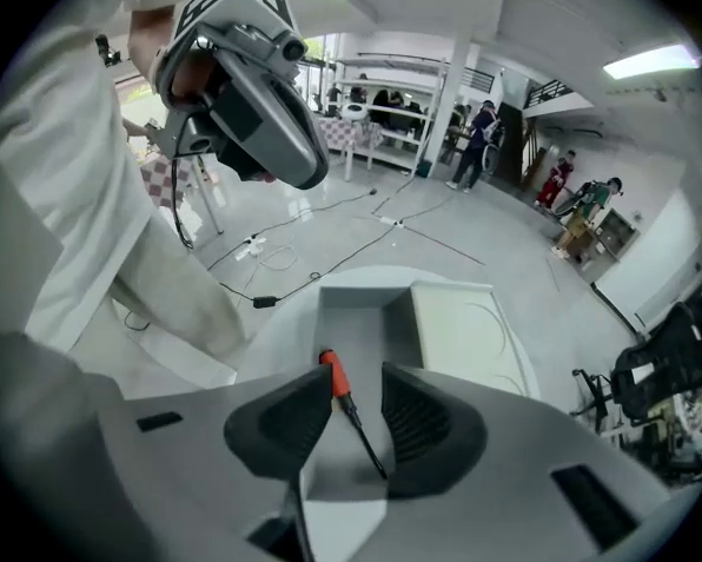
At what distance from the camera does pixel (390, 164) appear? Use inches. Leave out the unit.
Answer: 107.8
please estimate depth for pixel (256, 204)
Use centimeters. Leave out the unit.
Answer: 151.5
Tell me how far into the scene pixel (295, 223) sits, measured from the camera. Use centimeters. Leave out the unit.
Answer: 139.5
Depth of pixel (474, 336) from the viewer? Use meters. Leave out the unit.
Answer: 0.189
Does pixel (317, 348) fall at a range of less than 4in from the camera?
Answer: no
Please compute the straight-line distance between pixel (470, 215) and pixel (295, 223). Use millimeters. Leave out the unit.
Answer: 2127
